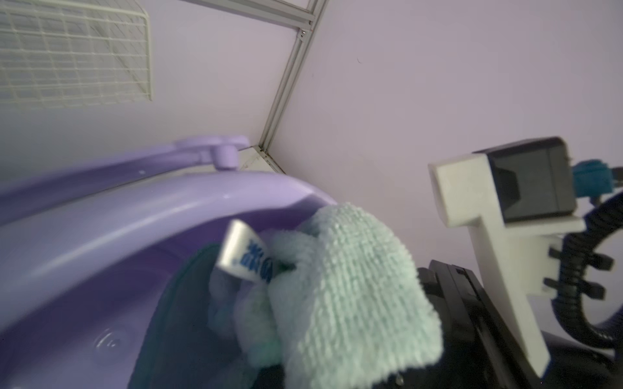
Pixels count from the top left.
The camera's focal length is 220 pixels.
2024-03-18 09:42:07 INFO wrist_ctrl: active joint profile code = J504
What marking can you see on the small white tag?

Blue lettering

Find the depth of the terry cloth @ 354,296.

55mm.

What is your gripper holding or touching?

A pale mint-green fluffy cloth

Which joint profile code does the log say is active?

J504

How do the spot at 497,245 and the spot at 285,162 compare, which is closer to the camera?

The spot at 497,245.

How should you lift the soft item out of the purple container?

Keep a firm grip on the fabric and lift it slowly so it doesn't snag on the rim.

